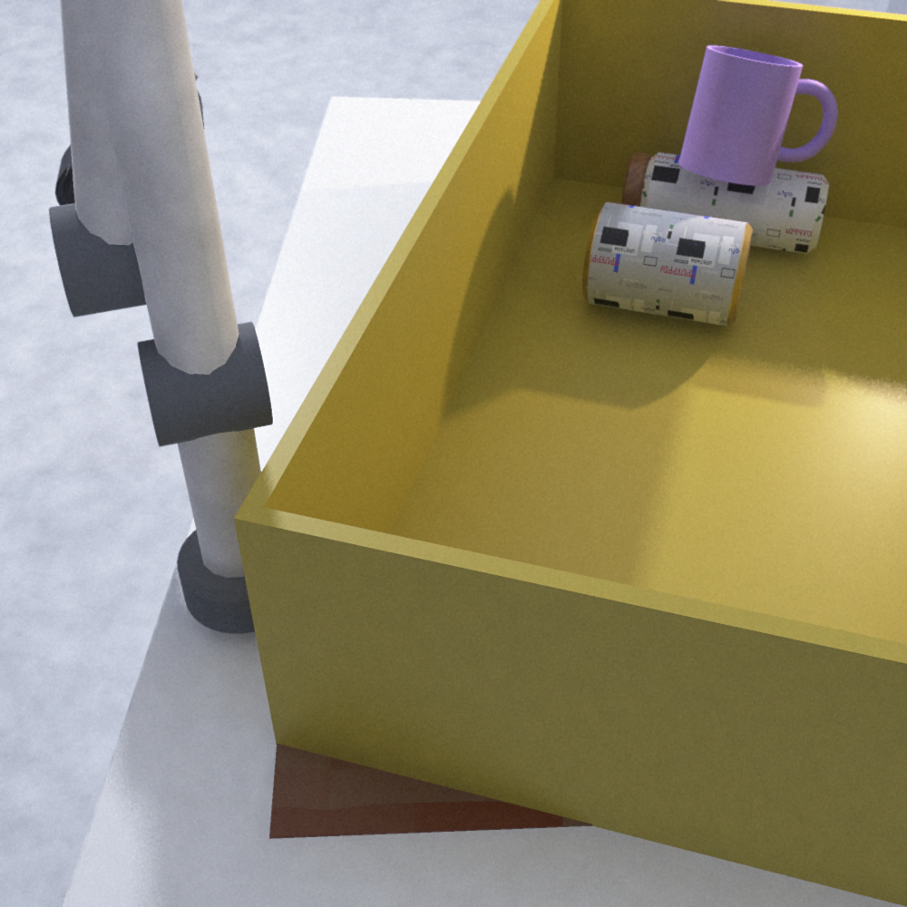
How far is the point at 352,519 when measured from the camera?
672 millimetres

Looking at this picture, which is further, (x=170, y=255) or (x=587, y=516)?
(x=587, y=516)

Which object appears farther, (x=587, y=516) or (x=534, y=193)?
(x=534, y=193)

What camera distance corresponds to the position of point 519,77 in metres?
0.860

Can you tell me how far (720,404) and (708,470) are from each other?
0.066 meters

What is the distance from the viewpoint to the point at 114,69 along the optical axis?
510 mm

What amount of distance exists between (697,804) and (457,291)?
0.369 meters

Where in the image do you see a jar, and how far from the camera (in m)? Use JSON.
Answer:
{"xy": [765, 207], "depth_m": 0.936}

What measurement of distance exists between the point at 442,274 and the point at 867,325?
1.117 ft

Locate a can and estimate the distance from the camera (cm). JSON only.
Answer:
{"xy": [666, 263], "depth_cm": 86.2}

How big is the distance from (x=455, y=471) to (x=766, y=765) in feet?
1.029

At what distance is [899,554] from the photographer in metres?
0.739

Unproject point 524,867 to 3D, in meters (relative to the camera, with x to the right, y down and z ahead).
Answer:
(0.034, 0.199, 0.598)

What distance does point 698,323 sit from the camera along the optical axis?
35.70 inches

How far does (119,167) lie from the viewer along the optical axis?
0.541m

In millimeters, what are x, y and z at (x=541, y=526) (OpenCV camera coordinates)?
(54, 45, 759)

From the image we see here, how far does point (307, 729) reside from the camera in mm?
631

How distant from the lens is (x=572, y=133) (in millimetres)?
1026

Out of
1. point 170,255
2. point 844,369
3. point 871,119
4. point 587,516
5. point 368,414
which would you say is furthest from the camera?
point 871,119
